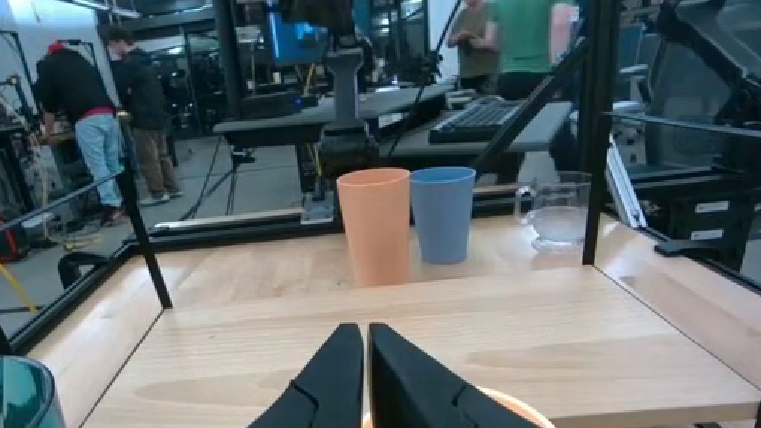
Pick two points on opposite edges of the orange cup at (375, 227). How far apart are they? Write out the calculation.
Physical span ≈ 6.6 cm
Edges: (345, 227), (408, 227)
Span in the image = 408 - 345 = 63 px
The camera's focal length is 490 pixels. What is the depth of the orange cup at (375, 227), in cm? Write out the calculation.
Depth = focal length × physical span / span in the image = 490 × 6.6 / 63 = 51.3 cm
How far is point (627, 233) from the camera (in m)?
0.61
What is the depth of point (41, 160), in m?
4.28
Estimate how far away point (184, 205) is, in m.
4.81
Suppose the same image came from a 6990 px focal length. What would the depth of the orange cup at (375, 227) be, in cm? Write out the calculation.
Depth = focal length × physical span / span in the image = 6990 × 6.6 / 63 = 732.3 cm
